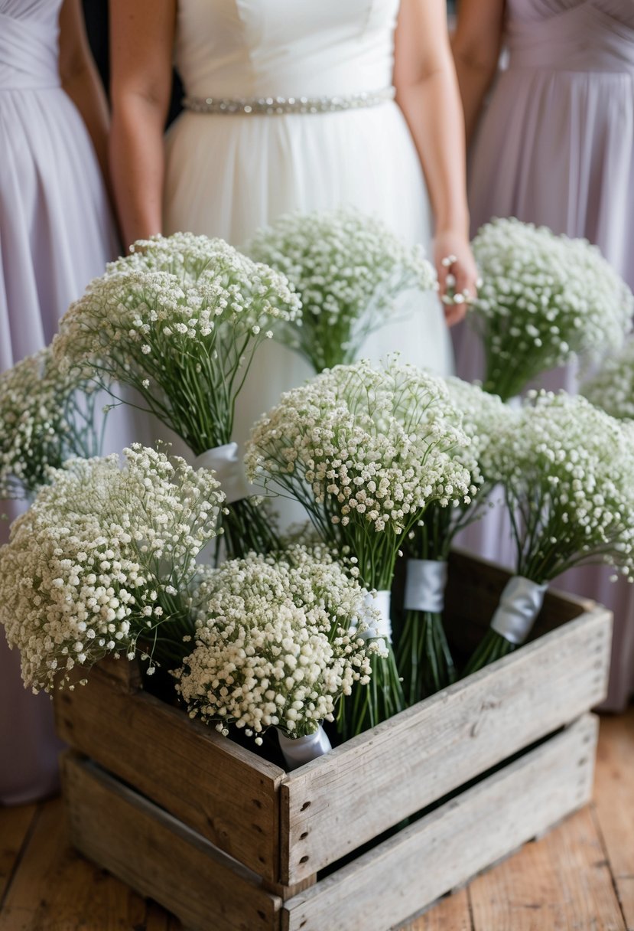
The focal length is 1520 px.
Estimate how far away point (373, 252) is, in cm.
165.4
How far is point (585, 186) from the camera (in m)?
1.977
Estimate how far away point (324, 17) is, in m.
1.707
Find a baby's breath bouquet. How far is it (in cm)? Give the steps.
Location: (365, 478)
Opposite edges: (357, 363), (385, 718)
Apparent size = sqrt((385 - 357)^2 + (718 - 363)^2) = 356 px
Actual size ≈ 34.2 cm
Distance from the camera = focal length * actual size / apparent size = 1520 * 34.2 / 356 = 146.0 cm
